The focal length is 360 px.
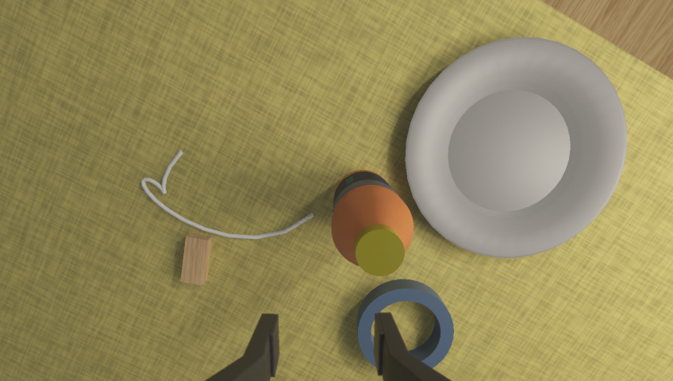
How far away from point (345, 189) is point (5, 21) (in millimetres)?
388

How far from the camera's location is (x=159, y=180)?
389 millimetres

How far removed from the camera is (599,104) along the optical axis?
0.357 meters

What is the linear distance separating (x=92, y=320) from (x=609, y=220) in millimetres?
596

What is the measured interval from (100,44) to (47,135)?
0.114 metres

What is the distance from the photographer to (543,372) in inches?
16.67

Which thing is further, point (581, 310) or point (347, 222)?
point (581, 310)

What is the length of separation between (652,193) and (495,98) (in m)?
0.203

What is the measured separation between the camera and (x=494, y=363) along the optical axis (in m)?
0.422

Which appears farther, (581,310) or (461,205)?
(581,310)

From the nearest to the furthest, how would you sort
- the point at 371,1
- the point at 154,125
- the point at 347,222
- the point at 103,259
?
the point at 347,222 < the point at 371,1 < the point at 154,125 < the point at 103,259

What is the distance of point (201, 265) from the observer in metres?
0.389

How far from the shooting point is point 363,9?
1.172ft

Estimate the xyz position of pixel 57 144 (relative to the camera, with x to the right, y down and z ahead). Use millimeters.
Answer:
(-299, -50, 383)

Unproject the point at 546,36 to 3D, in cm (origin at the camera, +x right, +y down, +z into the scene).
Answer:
(21.1, -15.5, 36.0)

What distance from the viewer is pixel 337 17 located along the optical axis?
1.177ft

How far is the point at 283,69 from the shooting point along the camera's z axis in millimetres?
368
